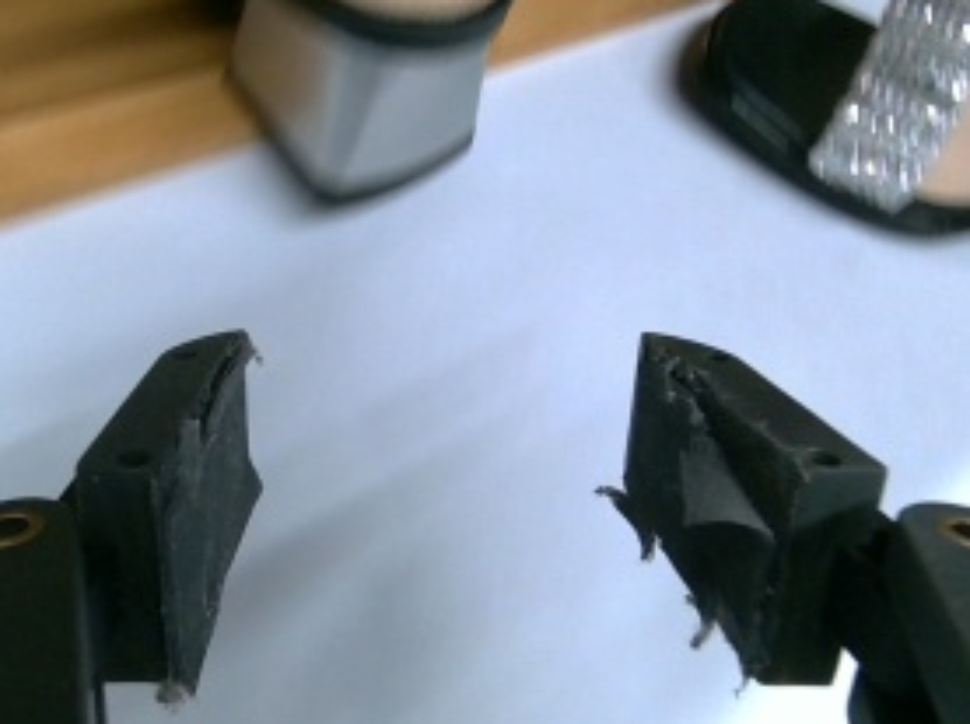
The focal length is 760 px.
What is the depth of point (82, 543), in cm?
7.1
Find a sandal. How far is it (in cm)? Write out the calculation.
Position in the image: (968, 152)
Endpoints: (892, 1), (920, 231)
Apparent size = √((920 − 892)² + (231 − 1)²) = 232 px
Actual size ≈ 7.1 cm
Distance = focal length × actual size / apparent size = 760 × 7.1 / 232 = 23.3 cm
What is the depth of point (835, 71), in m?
0.244
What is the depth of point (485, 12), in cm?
15.5
